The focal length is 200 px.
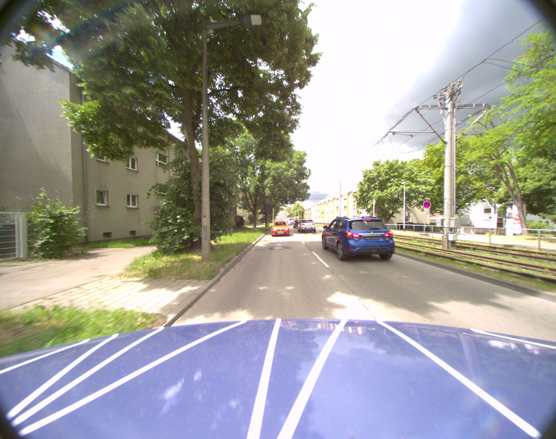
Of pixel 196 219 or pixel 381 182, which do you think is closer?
pixel 196 219

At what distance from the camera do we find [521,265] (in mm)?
7211

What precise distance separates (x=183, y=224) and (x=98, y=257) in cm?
441

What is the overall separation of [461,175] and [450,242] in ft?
109

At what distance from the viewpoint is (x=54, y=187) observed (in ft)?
34.4

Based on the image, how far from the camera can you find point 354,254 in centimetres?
584

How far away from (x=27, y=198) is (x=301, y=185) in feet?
81.8

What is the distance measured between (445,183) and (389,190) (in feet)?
73.7

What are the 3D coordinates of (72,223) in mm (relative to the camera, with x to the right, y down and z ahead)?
(-8073, 61, 7625)

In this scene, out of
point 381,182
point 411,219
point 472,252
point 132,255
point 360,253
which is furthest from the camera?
point 411,219

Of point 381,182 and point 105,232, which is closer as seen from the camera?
point 105,232

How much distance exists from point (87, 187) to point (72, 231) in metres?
5.22

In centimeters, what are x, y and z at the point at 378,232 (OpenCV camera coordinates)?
(331, 37, 651)

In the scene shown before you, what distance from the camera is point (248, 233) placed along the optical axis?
1911 centimetres

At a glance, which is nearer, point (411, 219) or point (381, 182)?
point (381, 182)

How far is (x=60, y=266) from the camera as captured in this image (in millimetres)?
6658

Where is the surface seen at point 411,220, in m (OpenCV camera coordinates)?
(25.07, -0.29, 36.99)

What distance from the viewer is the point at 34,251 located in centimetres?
698

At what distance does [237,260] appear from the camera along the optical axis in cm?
760

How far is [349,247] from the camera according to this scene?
6169 mm

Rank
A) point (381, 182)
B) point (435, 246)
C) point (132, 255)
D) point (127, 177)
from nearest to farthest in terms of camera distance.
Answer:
point (132, 255), point (435, 246), point (127, 177), point (381, 182)

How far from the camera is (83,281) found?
5.12m

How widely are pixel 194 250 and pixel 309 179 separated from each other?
17348mm
